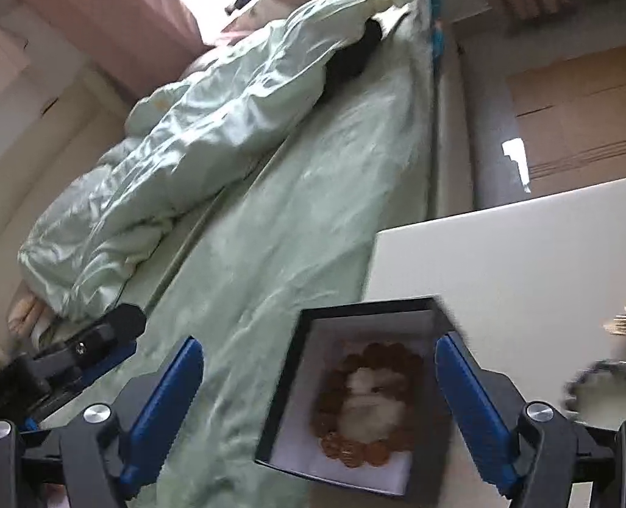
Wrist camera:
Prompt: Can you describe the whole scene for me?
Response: The view is tilted and shows a bedroom, with a bed covered in pale green bedding and a rumpled quilt. In front of it is a white tabletop, and an open box with a dark rim holds a ring of reddish-brown beads. Black gripper fingers with coloured pads come in from the lower edge.

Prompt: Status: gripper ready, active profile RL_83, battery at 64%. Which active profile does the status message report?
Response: RL_83

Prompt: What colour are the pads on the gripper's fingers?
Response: The pads on the gripper's fingers are blue.

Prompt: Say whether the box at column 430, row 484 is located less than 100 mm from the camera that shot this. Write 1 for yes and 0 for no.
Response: 0

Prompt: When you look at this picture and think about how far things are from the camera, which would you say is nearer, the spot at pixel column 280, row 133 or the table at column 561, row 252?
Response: the table at column 561, row 252

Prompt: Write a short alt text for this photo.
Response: A gripper reaches toward a beaded bracelet in an open box, with a bed behind it.

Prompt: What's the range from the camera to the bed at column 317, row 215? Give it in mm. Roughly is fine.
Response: 452 mm

